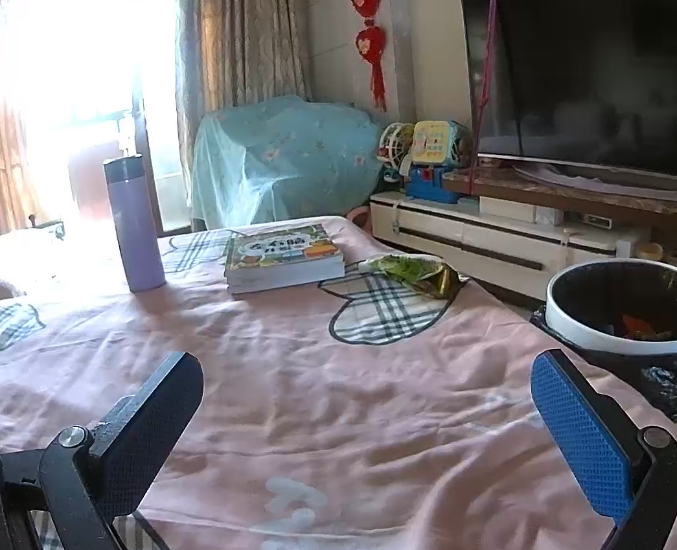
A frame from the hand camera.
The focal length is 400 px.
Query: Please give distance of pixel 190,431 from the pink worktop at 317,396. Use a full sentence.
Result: The direct distance between pixel 190,431 and the pink worktop at 317,396 works out to 4.1 inches.
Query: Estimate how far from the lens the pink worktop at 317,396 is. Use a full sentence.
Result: The pink worktop at 317,396 sits 12.0 inches from the camera.
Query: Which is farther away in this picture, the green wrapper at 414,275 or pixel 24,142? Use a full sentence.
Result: When the green wrapper at 414,275 and pixel 24,142 are compared by camera distance, the farther is pixel 24,142.
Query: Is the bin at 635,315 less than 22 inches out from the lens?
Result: Yes
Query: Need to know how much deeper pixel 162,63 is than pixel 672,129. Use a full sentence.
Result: Compared with pixel 672,129, pixel 162,63 is farther from the lens by 52.1 inches.
